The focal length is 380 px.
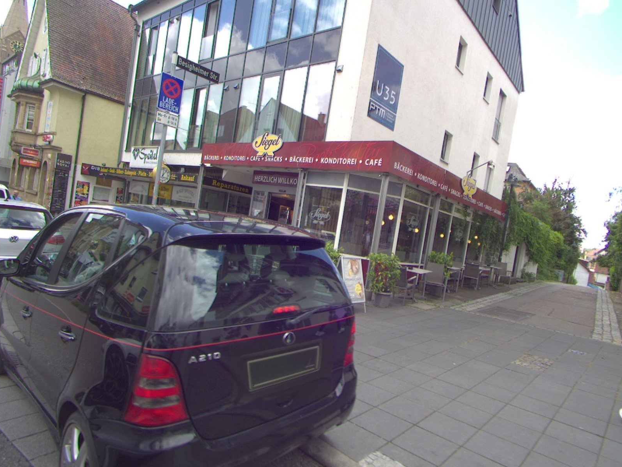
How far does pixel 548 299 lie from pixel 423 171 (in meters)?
7.39

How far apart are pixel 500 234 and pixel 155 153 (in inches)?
597

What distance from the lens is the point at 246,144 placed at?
12.6 metres

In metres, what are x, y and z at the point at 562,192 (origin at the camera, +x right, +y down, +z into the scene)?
(27.67, -4.32, 40.83)

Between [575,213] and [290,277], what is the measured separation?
158 ft

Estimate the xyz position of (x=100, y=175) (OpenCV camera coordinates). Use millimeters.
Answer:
(-11566, -3057, 21991)

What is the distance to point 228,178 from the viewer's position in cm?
1505

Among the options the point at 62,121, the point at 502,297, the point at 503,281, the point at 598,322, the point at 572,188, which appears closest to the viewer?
the point at 598,322

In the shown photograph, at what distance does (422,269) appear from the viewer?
1140 centimetres

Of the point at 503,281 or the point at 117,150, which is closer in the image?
the point at 503,281

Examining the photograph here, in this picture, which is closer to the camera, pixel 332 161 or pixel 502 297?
pixel 332 161

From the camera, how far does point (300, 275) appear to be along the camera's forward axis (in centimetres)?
275

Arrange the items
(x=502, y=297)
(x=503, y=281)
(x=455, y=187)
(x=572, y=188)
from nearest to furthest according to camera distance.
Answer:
(x=455, y=187)
(x=502, y=297)
(x=503, y=281)
(x=572, y=188)

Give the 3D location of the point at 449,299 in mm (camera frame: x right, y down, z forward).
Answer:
(3895, 1769, 10535)

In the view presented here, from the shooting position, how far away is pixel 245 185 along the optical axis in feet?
51.7

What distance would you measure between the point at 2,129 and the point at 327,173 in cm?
2975

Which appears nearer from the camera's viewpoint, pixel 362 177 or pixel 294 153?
pixel 362 177

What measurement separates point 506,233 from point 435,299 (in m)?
7.67

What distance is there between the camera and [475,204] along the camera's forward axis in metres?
13.0

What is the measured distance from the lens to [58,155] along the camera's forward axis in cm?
2097

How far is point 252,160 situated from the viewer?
483 inches

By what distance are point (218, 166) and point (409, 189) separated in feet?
22.8

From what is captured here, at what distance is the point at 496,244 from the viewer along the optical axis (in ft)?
52.8
